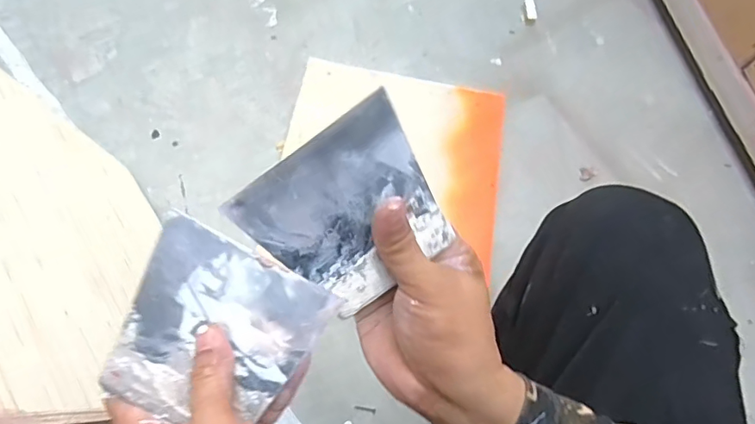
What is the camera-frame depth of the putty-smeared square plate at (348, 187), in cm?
30.9
